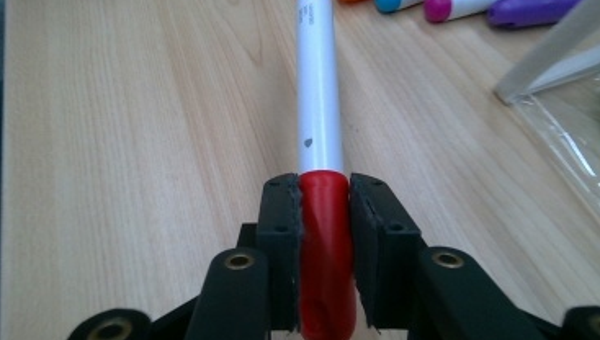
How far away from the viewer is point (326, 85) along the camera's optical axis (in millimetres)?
123

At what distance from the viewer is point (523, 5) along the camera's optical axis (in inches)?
7.03

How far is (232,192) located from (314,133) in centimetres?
5.5

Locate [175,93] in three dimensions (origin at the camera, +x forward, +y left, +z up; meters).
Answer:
(0.173, 0.061, 0.037)

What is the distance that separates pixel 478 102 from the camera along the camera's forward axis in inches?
6.58

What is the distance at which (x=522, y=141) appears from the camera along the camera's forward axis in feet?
0.515

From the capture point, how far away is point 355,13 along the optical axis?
0.197 metres

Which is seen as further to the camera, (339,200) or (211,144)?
(211,144)

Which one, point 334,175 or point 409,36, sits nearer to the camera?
point 334,175

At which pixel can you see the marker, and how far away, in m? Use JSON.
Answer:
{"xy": [319, 136], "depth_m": 0.108}

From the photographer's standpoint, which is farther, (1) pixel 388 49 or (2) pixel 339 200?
(1) pixel 388 49

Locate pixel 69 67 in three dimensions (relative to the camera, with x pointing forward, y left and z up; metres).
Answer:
(0.182, 0.120, 0.053)

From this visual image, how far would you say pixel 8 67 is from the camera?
0.183m

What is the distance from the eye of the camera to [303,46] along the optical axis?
0.459 ft

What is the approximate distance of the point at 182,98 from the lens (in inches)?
6.74

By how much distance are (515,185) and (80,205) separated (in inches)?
7.11

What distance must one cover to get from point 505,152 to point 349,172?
0.225 ft

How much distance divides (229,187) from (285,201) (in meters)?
0.068
